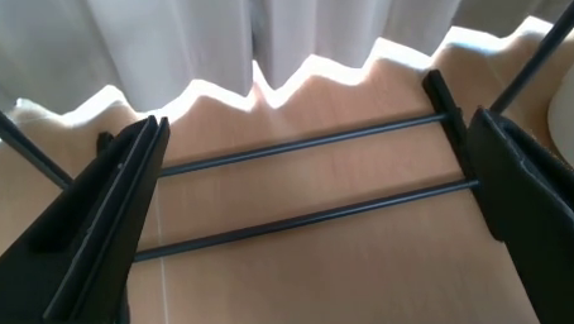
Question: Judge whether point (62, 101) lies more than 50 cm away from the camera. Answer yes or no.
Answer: yes

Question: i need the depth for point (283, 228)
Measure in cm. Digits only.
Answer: 82.2

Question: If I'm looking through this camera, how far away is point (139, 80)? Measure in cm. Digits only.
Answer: 82.5

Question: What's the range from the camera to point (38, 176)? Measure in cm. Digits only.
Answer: 88.8

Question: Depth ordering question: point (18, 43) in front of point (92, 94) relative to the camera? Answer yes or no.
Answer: yes

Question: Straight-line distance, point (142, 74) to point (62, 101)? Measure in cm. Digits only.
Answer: 22.0

